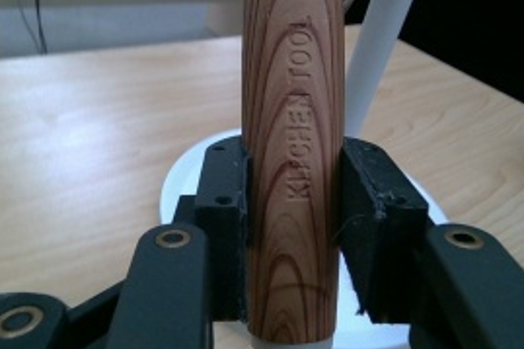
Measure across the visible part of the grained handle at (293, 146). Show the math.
True size ≈ 2.2 cm
Edge pixels: (246, 146), (339, 146)
Apparent size = 339 - 246 = 93 px
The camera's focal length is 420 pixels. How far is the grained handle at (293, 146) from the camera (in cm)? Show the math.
Depth = focal length × true size / apparent size = 420 × 2.2 / 93 = 9.9 cm
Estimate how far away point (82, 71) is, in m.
0.419
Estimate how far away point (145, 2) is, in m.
1.556
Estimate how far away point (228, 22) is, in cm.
224.6
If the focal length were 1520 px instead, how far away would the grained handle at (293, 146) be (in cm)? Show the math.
Depth = focal length × true size / apparent size = 1520 × 2.2 / 93 = 36.0 cm
